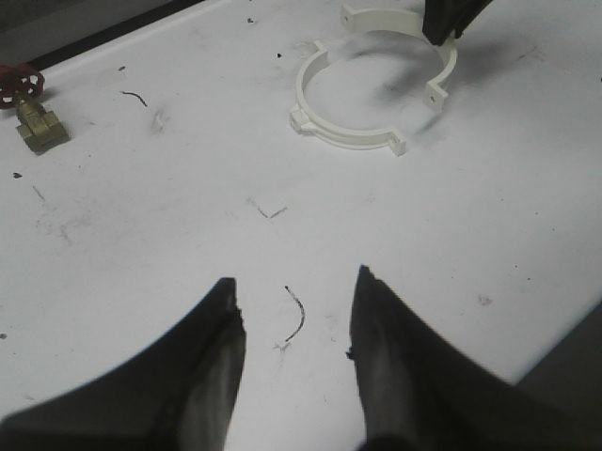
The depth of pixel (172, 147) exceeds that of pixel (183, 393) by thirty-five centimetres.
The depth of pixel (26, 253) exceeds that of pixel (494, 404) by thirty centimetres.
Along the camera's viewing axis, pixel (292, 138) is forty-three centimetres out.
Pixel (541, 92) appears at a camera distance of forty-six centimetres.
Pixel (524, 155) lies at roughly forty-two centimetres from the camera.
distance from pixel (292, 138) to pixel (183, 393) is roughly thirty-seven centimetres
